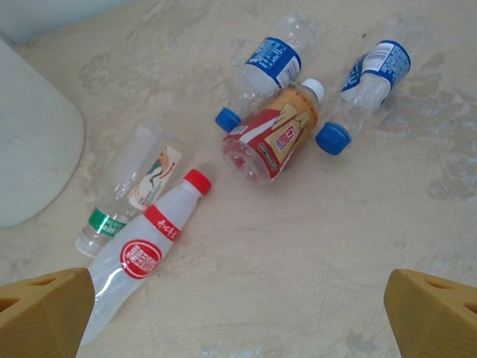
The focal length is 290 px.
| fingers closest to the white cap at x=311, y=83 or the white red-capped bottle at x=131, y=256 | the white red-capped bottle |
| distance, fingertips to the labelled bottle at x=258, y=147 | 0.186 meters |
| gap fingertips the blue cap at x=333, y=138 | 0.224 meters |
